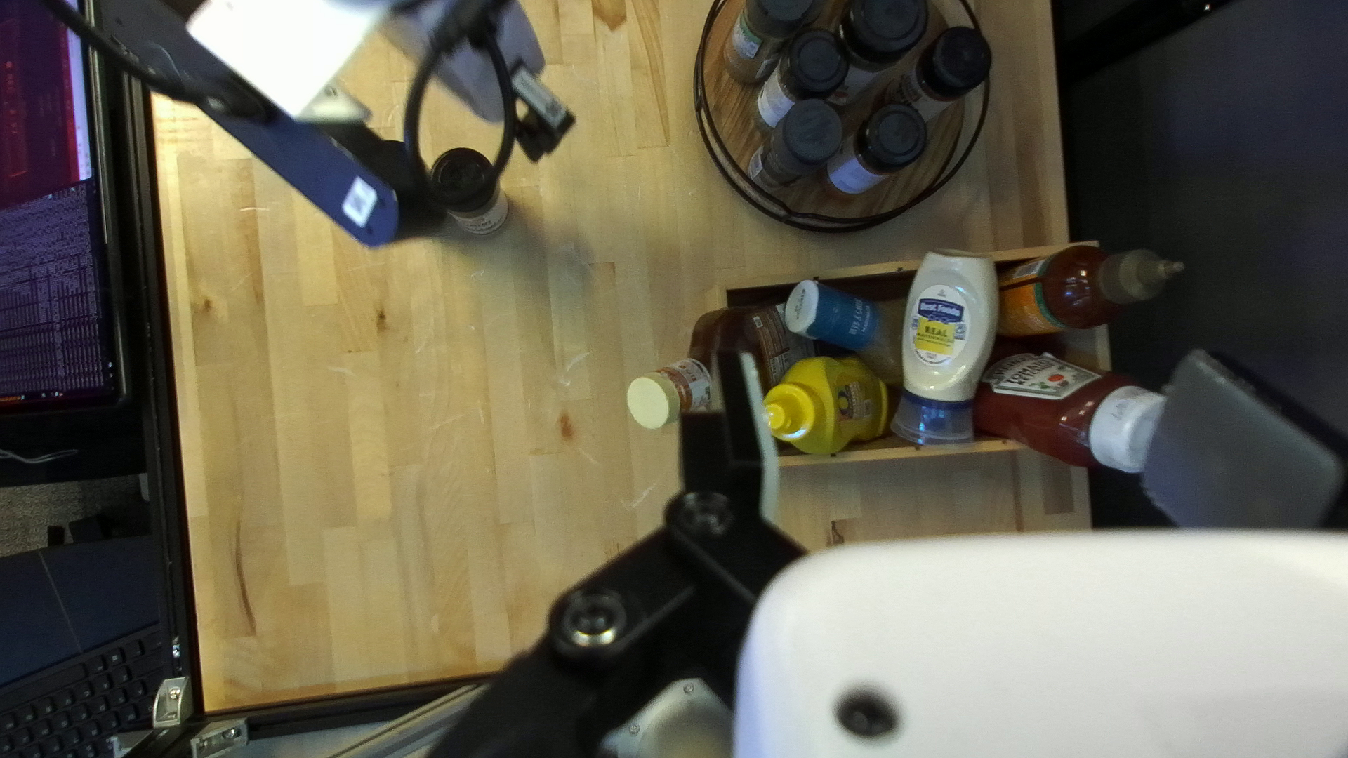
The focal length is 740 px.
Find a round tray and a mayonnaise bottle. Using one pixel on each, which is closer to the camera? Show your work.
Round tray: pixel (802, 203), depth ≈ 61.4 cm
Mayonnaise bottle: pixel (952, 295), depth ≈ 50.8 cm
Comparison: 50.8 < 61.4
Closer to the camera: mayonnaise bottle
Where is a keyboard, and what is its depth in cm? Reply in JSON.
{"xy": [81, 701], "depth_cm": 74.6}
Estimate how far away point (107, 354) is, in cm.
56.8
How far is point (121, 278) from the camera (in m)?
0.572
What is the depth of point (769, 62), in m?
0.565
